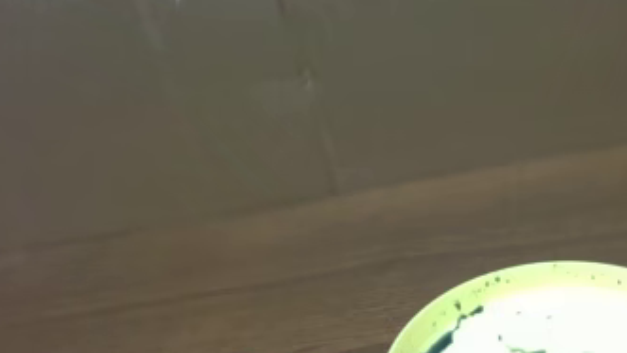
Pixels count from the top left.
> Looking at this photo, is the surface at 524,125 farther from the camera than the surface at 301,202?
No.
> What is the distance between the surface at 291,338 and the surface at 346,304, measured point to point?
1.9 inches.
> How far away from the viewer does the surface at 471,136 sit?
23.3 inches.
